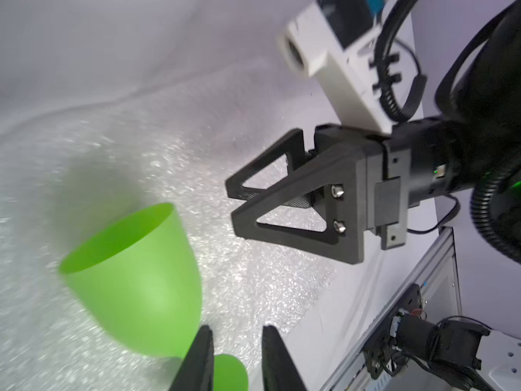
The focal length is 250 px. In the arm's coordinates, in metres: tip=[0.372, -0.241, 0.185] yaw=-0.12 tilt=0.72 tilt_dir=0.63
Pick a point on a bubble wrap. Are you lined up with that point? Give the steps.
Bubble wrap: pixel (2, 352)
Going straight down, the gripper lands at: (171, 276)
Error right in the image: about -0.100 m
Error up in the image: about -0.053 m
Image right, in the arm's axes = (cos(yaw), sin(yaw)) = (cos(-0.12), sin(-0.12)) = (0.993, -0.120)
Image up, in the arm's axes = (-sin(yaw), cos(yaw)) = (0.120, 0.993)
Move = error right * image right + error up * image up = -0.100 * (0.993, -0.120) + (-0.053) * (0.120, 0.993) = (-0.106, -0.041) m
New position = tip + move = (0.372, -0.241) + (-0.106, -0.041) = (0.266, -0.282) m
Distance to move = sqrt((-0.106)^2 + (-0.041)^2) = 0.114 m
Lined up (within 0.02 m)? 0.114 >= 0.02, so no
